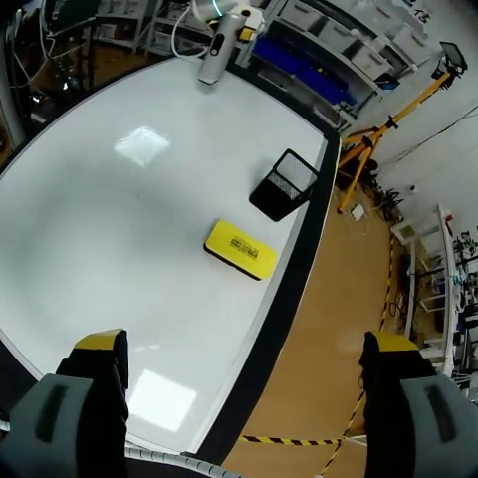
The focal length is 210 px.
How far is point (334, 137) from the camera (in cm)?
63.0
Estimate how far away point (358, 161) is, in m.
1.683
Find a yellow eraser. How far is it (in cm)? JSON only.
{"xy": [244, 253], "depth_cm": 31.3}
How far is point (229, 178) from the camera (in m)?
0.378
